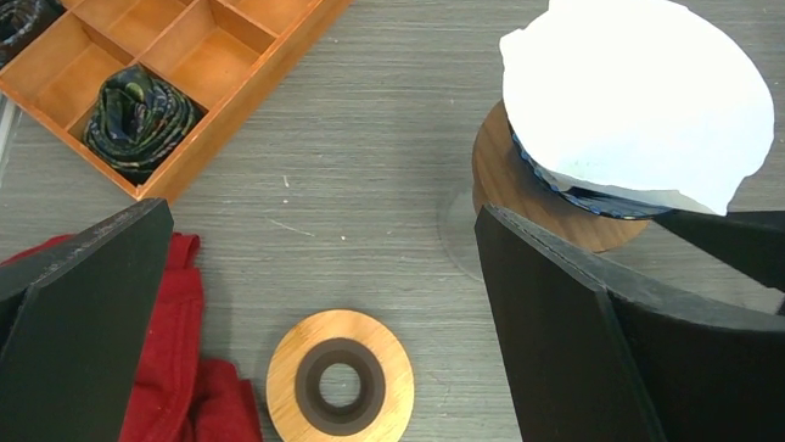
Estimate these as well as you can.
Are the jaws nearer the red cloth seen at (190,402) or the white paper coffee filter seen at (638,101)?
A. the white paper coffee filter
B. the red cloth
A
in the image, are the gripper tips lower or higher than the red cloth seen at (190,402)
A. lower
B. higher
B
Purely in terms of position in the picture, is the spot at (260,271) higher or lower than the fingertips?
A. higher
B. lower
B
